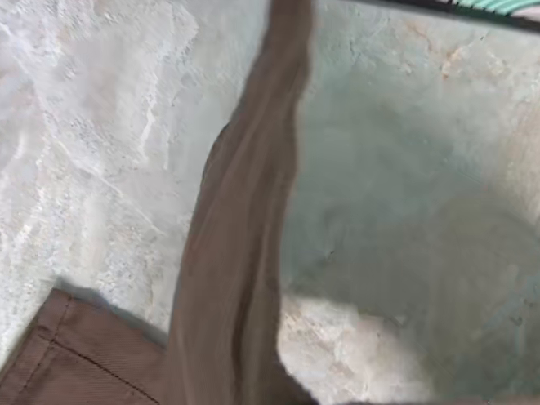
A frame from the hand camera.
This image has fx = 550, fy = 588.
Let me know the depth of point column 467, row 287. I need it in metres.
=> 0.385 metres
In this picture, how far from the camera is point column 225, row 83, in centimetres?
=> 39.2 centimetres
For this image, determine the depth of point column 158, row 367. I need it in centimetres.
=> 37.1 centimetres
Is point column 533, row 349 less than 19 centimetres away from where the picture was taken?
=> no
